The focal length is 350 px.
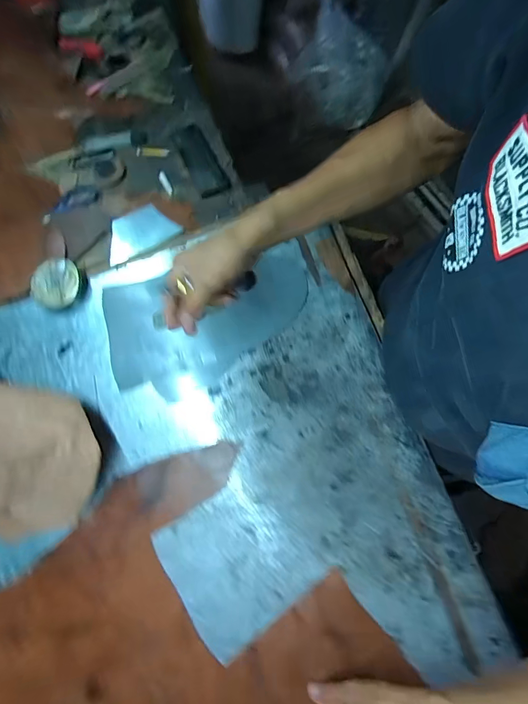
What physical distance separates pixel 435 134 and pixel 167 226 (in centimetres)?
40.8

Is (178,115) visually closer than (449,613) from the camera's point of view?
No

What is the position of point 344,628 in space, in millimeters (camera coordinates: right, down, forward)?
(98, 338, 427)

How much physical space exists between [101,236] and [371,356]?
481 mm

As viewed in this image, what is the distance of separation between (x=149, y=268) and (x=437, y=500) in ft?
1.718

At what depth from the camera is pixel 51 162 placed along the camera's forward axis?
63.1cm

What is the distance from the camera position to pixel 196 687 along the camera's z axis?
429mm

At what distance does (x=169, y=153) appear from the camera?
0.623 m

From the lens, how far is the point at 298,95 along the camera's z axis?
151.3 cm

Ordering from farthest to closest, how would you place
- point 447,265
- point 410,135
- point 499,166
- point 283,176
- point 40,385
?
point 283,176 > point 40,385 > point 410,135 > point 447,265 > point 499,166

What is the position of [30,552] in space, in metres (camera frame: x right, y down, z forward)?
(-0.307, 0.263, 0.460)

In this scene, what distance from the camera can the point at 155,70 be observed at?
0.700m

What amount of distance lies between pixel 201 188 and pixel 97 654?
27.12 inches

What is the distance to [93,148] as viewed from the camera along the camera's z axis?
63.2 cm

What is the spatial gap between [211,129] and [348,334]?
47.7 cm

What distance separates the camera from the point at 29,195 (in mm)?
638

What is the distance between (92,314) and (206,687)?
522mm

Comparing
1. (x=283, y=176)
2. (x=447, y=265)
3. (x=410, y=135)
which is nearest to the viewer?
(x=447, y=265)

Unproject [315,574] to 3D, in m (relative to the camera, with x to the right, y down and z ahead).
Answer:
(0.065, 0.282, 0.445)

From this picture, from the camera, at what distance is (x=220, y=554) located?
45.5 cm

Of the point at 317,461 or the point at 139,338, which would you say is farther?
the point at 139,338

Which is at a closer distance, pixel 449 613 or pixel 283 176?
pixel 449 613

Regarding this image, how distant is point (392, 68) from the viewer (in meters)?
1.402
